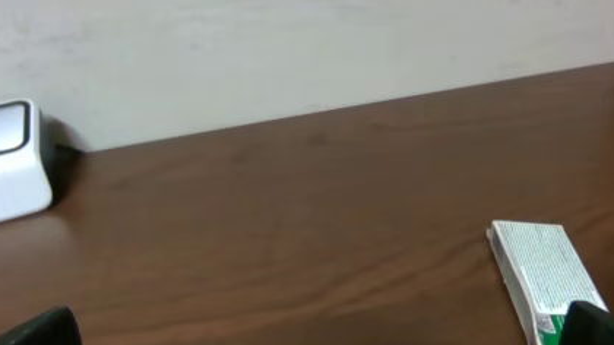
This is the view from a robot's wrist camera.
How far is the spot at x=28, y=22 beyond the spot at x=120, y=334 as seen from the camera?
around 189 mm
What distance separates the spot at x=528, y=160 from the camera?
around 456 mm
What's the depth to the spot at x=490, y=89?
around 617 mm
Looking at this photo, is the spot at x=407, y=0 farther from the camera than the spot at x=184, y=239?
yes
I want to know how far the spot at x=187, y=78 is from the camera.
around 575 mm
